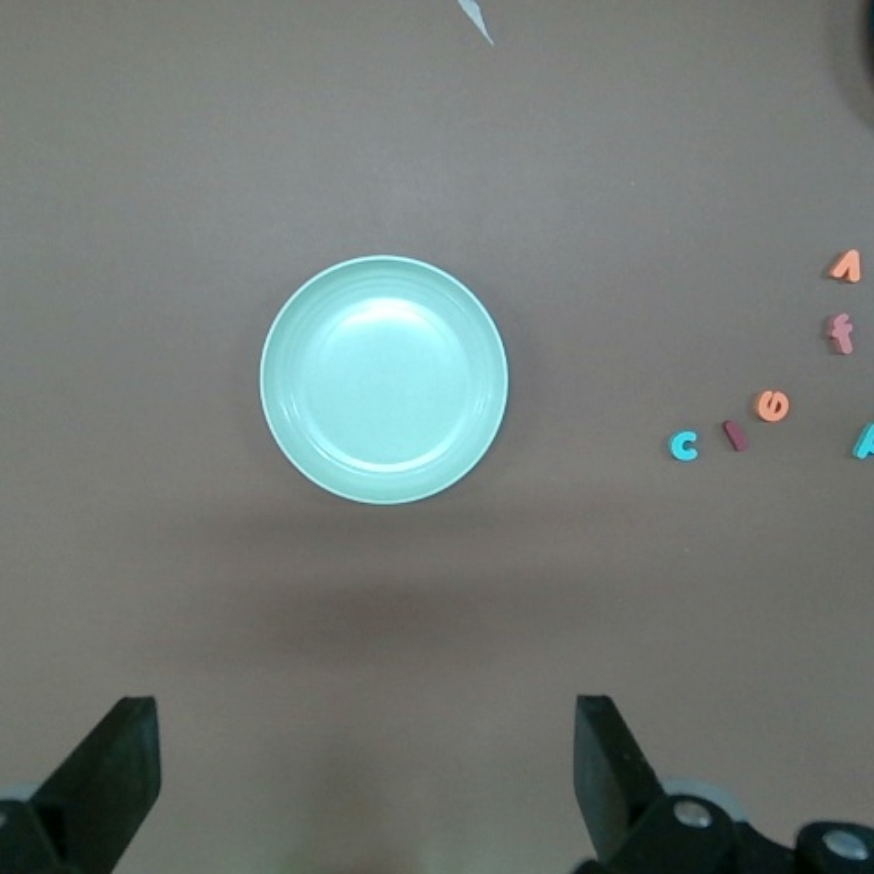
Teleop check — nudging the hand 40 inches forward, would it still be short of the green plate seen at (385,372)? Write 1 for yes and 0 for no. 0
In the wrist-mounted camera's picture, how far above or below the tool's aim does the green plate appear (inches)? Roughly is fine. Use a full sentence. The up/down move of the end effector in its own frame that lines it up with the green plate is 3 inches up.
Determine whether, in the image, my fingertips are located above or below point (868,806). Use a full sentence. The fingertips appear above point (868,806) in the image.
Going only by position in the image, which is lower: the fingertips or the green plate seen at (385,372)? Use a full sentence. In the image, the fingertips appear lower than the green plate seen at (385,372).
